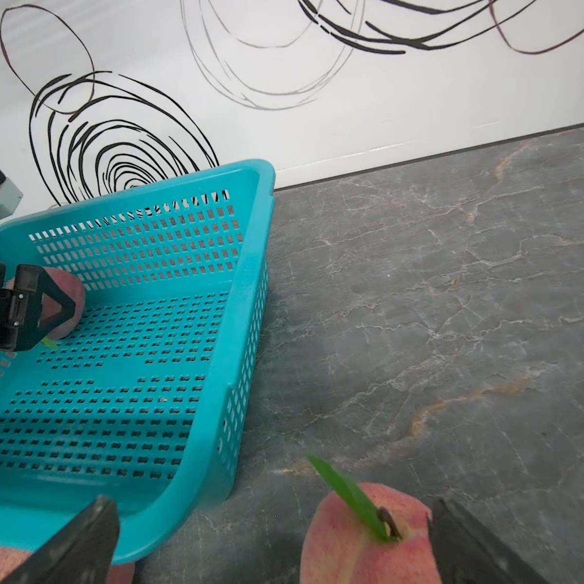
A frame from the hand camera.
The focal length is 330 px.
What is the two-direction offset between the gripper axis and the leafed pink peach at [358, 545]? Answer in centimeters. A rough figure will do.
3 cm to the right and 5 cm down
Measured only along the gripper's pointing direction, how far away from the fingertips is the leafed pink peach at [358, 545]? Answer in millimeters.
12 mm
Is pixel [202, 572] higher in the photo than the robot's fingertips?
no
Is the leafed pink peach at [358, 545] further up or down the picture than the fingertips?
down
